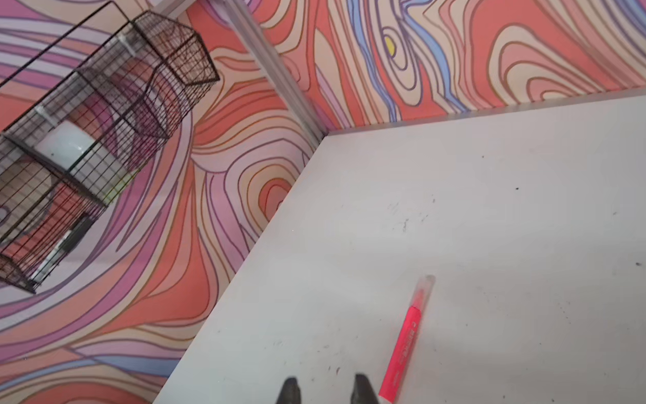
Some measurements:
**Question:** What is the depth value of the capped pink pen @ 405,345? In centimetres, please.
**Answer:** approx. 37.4 cm

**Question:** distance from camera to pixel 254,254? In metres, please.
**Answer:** approx. 0.663 m

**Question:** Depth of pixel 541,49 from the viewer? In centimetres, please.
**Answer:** approx. 47.1 cm

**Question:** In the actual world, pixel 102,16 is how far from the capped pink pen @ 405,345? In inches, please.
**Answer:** approx. 24.5 in

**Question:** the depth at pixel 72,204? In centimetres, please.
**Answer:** approx. 50.6 cm

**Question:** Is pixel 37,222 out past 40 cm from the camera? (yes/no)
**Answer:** yes

